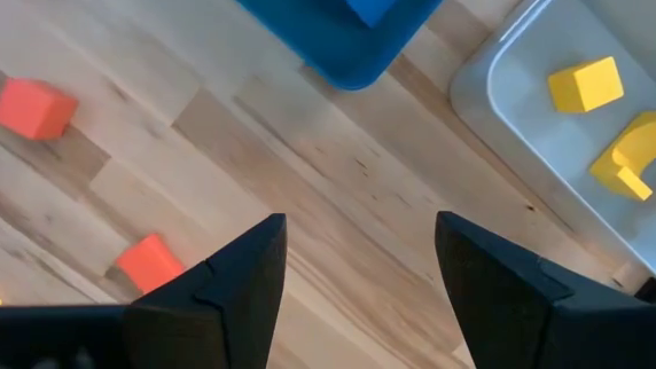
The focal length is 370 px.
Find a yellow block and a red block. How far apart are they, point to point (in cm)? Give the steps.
Yellow block: at (587, 87), depth: about 25.3 cm
Red block: at (33, 110), depth: about 23.7 cm
Difference across the image: about 36.8 cm
Depth difference = 25.3 - 23.7 = 1.6 cm
Total distance = sqrt(difference across the image^2 + depth difference^2) = sqrt(36.8^2 + 1.6^2) = 36.8 cm
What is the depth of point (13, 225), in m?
0.274
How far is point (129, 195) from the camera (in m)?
0.277
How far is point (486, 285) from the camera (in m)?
0.077
